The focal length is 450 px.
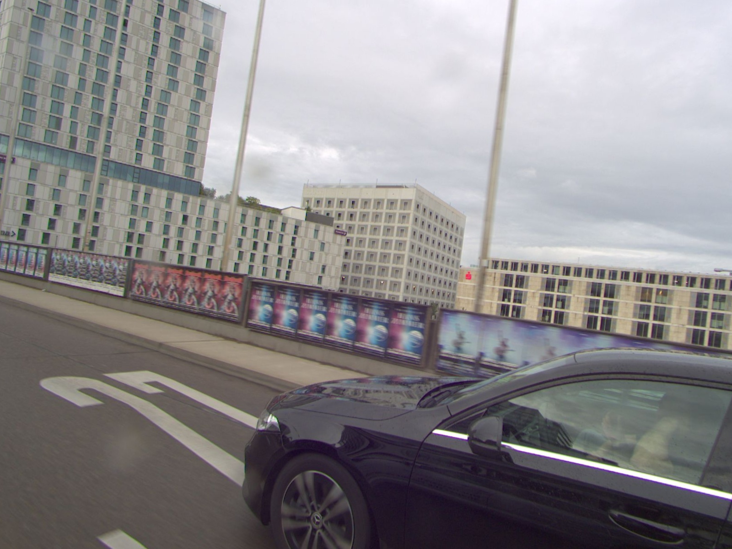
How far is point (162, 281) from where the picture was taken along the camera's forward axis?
10.3 meters

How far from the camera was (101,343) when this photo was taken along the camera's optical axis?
7.76 metres

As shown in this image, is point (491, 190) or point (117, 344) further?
point (117, 344)

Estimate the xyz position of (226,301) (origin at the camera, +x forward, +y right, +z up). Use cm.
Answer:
(902, -271, -52)

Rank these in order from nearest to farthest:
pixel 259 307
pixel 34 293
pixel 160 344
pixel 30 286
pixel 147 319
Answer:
pixel 160 344 → pixel 259 307 → pixel 147 319 → pixel 34 293 → pixel 30 286

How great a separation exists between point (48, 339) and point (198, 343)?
2.28m

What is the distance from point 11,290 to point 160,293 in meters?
5.88

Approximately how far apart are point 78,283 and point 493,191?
10903 millimetres

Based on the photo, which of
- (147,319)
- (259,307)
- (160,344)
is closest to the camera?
(160,344)

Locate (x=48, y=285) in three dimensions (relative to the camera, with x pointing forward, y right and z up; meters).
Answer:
(13.20, -8.85, -0.31)

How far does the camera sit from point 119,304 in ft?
36.8

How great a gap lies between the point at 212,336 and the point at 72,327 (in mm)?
2605

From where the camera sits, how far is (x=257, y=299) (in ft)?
28.2

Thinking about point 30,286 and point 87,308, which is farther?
point 30,286

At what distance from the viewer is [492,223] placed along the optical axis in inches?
266

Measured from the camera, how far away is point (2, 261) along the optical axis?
1476 centimetres

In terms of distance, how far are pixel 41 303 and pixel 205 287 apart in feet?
15.0

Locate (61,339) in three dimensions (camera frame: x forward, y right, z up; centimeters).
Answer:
(771, -499, -104)

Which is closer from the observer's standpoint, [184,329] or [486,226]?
[486,226]

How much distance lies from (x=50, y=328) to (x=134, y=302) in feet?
7.45

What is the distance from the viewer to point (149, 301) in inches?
410

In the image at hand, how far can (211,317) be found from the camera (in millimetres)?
9317

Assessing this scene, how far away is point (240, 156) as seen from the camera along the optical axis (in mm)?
10059
